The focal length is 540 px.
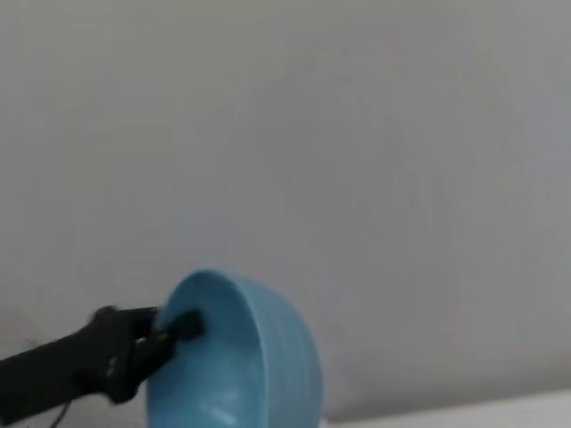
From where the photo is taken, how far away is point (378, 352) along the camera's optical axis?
0.546 m

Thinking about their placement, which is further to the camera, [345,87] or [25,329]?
[25,329]

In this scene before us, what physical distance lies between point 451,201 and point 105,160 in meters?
0.369

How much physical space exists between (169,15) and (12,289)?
54.0cm

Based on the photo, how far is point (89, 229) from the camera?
0.662 meters

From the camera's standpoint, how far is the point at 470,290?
0.473 meters

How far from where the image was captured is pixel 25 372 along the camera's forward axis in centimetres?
39.9

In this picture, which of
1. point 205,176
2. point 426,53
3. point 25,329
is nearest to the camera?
point 426,53

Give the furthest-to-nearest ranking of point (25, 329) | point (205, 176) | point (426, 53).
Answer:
1. point (25, 329)
2. point (205, 176)
3. point (426, 53)

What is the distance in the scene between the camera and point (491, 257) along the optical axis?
452 mm

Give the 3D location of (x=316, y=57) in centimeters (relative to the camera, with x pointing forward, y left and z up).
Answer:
(44.4, -2.0, 13.0)

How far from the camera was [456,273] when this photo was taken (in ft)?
1.547

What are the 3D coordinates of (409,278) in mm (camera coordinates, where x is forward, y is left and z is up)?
(493, -108, -58)

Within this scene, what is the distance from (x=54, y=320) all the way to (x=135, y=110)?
0.400 m

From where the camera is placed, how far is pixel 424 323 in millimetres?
507

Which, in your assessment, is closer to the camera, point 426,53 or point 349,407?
point 426,53

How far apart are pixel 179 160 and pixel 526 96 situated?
327 mm

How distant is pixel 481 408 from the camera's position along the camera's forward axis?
1.680 feet

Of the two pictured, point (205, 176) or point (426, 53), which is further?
point (205, 176)

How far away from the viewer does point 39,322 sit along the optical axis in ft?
2.674

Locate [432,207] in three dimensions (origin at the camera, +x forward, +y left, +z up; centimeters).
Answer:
(45.6, -11.8, 0.7)

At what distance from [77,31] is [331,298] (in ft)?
1.190

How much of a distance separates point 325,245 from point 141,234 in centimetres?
23.5
